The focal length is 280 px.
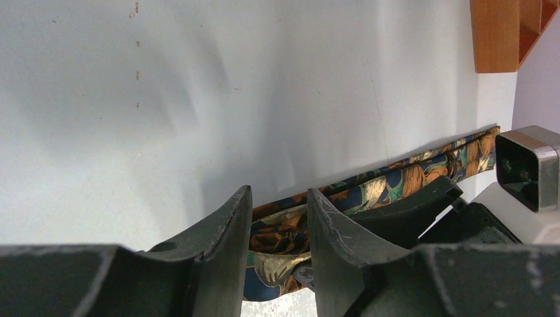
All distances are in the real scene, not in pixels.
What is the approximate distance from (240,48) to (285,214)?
0.116 meters

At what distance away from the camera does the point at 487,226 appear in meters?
0.174

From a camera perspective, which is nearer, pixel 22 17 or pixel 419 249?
pixel 419 249

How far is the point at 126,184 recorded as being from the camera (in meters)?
0.146

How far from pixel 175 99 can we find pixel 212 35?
0.137 ft

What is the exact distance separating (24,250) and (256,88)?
16.1 centimetres

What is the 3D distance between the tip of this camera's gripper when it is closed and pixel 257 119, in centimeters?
6.1

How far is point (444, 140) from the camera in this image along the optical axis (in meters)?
0.382

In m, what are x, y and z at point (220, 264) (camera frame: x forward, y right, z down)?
(0.076, -0.016, 0.028)

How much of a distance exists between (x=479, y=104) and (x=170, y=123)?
46.7 cm

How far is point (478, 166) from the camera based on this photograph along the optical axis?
1.526 ft

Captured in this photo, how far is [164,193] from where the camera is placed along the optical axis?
0.522ft

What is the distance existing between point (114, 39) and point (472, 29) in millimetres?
420

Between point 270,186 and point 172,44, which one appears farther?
point 270,186

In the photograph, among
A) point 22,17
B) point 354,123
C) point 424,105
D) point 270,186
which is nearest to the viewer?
point 22,17

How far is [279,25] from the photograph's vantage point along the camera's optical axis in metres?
0.184

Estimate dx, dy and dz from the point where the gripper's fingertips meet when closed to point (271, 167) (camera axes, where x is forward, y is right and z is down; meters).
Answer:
(0.055, -0.005, -0.012)

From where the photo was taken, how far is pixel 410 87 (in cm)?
30.2

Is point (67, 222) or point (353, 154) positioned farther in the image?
point (353, 154)

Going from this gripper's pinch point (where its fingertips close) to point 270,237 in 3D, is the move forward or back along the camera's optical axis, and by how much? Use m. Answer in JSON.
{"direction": "forward", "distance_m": 0.036}

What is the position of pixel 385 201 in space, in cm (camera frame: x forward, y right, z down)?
(28.9, 10.5, 4.4)

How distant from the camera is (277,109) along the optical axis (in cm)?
19.7

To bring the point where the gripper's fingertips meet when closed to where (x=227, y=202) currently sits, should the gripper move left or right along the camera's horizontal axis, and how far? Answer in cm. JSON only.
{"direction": "left", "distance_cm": 2.0}

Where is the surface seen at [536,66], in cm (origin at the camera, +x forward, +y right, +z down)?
(55.9, 50.5, -18.4)

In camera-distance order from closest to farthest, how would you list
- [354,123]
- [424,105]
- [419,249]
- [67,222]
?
[419,249], [67,222], [354,123], [424,105]

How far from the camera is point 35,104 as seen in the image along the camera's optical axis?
11.8cm

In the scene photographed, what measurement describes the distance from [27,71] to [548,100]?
2.600 ft
